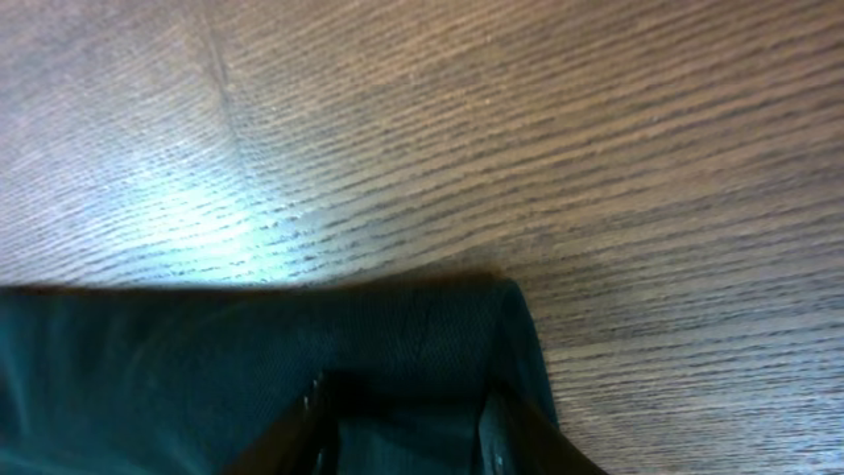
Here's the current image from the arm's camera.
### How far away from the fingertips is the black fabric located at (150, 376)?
Approx. 3.3 inches

